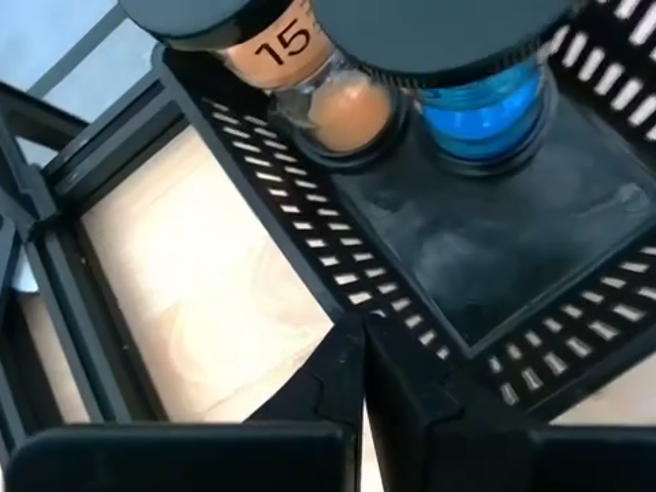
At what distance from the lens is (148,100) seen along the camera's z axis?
19.1 cm

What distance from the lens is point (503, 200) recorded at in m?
0.153

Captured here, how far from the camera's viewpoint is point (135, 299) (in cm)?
20.0

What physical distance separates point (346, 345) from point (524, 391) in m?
0.054

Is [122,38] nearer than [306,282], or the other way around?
[306,282]

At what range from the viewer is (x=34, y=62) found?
4.889 feet

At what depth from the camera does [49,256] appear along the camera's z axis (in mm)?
199

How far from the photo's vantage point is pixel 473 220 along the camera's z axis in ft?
0.509

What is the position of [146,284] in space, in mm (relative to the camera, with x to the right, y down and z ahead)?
(-82, 18, 198)

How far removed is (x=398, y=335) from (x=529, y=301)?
76mm

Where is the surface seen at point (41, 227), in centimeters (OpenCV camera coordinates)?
(-13.0, -0.8, 19.6)

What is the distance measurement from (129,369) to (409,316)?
0.407ft

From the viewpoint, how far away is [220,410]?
17.8 centimetres

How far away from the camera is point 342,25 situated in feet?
0.296

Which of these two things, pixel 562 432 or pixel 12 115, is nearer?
pixel 562 432

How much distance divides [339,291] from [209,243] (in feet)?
0.299

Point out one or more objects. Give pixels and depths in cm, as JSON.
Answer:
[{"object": "black tray", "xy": [518, 260], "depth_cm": 14.9}]

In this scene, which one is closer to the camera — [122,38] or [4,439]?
[4,439]
